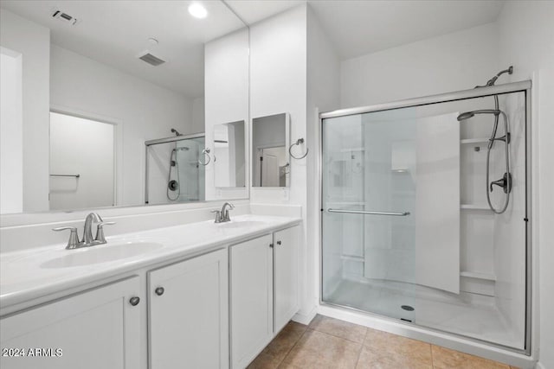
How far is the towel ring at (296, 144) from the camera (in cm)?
201.6
